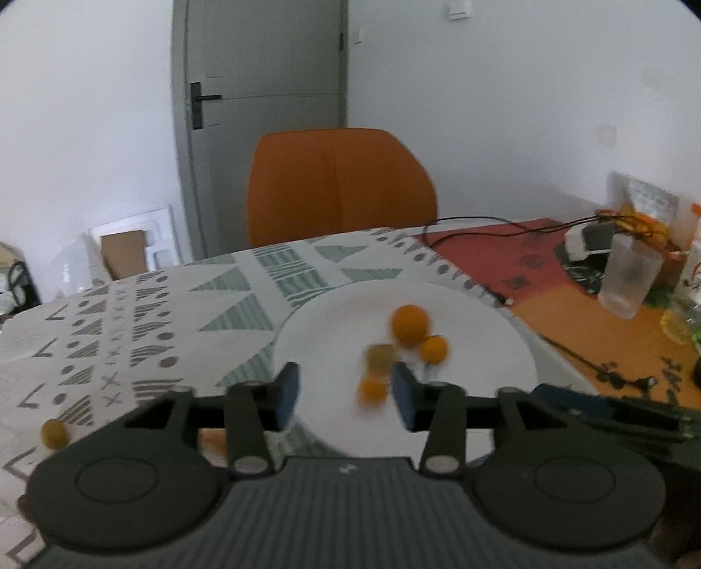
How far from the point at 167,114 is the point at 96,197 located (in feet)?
1.76

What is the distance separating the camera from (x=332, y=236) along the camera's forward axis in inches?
20.44

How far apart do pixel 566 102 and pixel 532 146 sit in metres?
0.17

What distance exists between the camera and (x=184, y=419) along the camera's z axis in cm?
7.5

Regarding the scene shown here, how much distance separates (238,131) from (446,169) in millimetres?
1004

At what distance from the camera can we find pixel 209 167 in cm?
140.9

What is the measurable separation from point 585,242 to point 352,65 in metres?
1.49

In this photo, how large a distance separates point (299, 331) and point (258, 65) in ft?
5.12

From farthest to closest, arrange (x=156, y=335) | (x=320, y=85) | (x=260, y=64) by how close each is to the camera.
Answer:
(x=320, y=85) → (x=260, y=64) → (x=156, y=335)

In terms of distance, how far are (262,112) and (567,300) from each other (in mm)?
1537

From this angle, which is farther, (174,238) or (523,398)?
(174,238)

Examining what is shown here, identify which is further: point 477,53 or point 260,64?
point 260,64

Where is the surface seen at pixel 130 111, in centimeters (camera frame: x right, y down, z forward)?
(-101.2, -84.4, 108.9)

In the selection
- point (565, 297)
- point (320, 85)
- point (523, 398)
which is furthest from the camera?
point (320, 85)

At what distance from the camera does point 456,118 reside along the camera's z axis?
0.95 meters

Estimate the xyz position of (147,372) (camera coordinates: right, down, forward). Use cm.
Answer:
(-18.2, 7.3, 25.0)

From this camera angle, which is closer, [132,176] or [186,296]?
[186,296]

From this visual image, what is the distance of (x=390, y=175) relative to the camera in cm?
78.5

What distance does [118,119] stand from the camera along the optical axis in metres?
1.08

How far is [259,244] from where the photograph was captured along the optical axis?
25.15 inches

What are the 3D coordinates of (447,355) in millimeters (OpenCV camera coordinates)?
(88, 55, 273)

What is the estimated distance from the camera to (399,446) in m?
0.19

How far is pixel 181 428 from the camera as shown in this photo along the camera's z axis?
0.07m
